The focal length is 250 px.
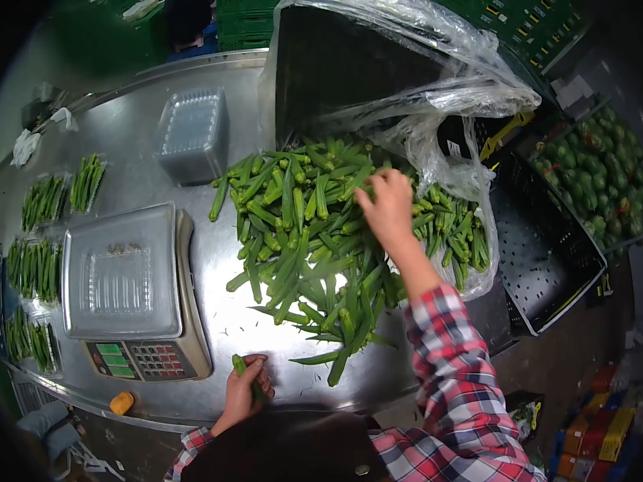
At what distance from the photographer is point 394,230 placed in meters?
0.351

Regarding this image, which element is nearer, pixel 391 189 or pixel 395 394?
pixel 391 189

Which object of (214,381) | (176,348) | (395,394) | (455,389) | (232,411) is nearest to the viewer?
(455,389)

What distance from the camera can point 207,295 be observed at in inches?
18.21

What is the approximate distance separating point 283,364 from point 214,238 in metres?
0.299

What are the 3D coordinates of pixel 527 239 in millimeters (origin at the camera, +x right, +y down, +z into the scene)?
(820, -6, 739)

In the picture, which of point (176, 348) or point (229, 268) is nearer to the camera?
point (176, 348)

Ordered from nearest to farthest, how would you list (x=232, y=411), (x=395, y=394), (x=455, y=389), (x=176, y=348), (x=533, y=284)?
(x=455, y=389) < (x=232, y=411) < (x=176, y=348) < (x=395, y=394) < (x=533, y=284)

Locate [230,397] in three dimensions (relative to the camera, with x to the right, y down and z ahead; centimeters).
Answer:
(-14.8, 24.0, 30.9)

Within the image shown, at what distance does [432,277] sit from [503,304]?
431mm

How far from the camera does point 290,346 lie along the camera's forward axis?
45.8cm

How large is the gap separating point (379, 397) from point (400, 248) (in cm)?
33.8

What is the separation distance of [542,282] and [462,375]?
2.834ft

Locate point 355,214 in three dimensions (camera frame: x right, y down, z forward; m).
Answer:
(0.068, -0.052, 0.491)

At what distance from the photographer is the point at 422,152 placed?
442 mm

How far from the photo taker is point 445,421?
7.44 inches

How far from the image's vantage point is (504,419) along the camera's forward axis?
15.1 cm

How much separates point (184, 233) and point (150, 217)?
0.254ft

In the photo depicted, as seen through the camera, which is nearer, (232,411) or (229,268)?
(232,411)

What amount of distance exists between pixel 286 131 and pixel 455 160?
0.426 m

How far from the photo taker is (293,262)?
0.443 metres

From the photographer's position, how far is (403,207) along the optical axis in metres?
0.362

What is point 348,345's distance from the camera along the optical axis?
1.423 feet
